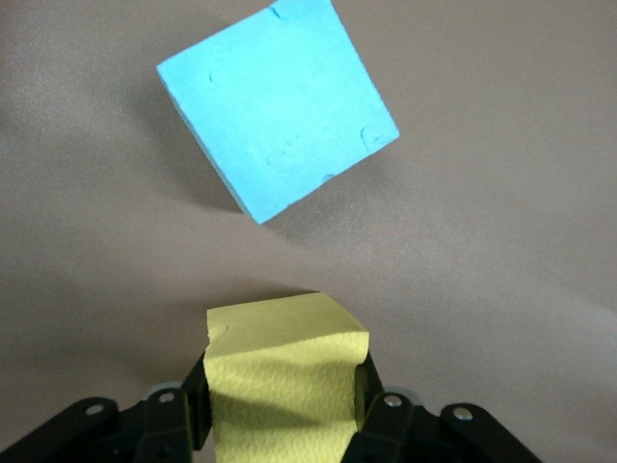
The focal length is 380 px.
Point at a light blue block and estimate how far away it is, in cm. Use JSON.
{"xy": [275, 94], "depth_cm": 12.1}
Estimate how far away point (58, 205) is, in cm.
16.1
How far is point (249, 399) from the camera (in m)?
0.127
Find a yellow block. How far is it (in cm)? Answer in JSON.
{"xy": [281, 359], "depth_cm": 12.9}
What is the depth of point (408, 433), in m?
0.099
